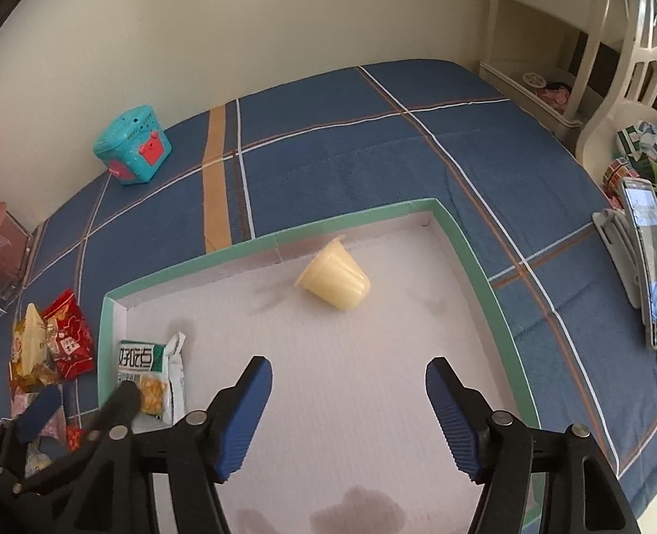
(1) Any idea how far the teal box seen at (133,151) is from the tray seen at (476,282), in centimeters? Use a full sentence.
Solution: The Euclidean distance from the teal box seen at (133,151) to the tray seen at (476,282) measures 37.8 centimeters.
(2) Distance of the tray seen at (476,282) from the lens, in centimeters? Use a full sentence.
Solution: The tray seen at (476,282) is at a depth of 17.0 centimeters.
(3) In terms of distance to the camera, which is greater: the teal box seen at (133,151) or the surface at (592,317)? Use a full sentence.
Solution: Comparing how far the teal box seen at (133,151) and the surface at (592,317) are from the camera, the farther is the teal box seen at (133,151).
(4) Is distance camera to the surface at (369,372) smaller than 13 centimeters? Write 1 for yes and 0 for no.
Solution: 0
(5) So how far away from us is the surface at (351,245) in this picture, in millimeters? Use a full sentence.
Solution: The surface at (351,245) sits 216 millimeters from the camera.
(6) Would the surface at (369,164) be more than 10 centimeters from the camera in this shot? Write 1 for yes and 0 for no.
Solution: 1
